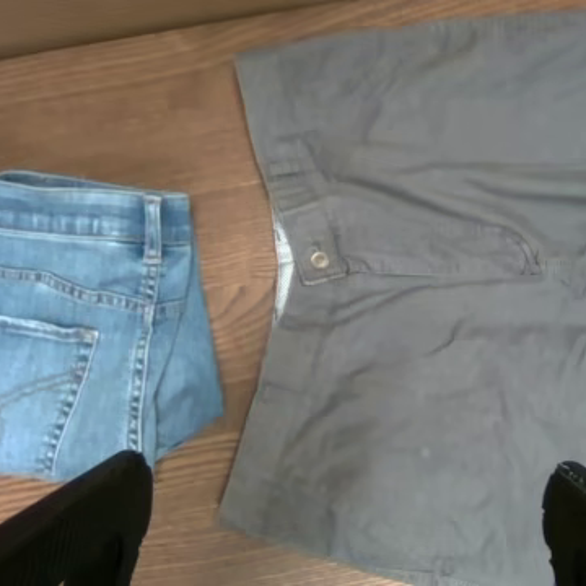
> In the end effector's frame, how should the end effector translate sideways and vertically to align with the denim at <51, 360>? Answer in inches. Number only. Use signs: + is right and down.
-9.4, 6.3
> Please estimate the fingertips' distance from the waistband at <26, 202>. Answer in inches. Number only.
16.2
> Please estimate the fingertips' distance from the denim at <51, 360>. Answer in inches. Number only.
15.8
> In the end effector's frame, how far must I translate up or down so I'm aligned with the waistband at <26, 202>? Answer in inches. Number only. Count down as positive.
1.7
